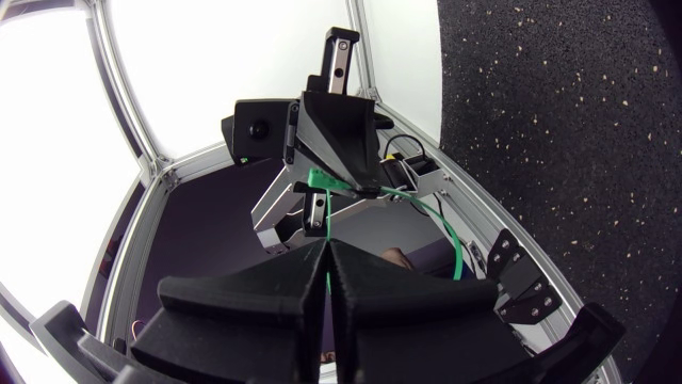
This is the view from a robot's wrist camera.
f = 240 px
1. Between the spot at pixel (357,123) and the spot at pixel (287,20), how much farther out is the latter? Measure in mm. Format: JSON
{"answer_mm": 430}
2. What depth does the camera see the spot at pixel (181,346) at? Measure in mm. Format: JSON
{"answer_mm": 29}
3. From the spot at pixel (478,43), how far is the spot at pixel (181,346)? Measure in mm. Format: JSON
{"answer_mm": 395}
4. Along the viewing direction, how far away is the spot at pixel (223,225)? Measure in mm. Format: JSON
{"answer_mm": 1670}
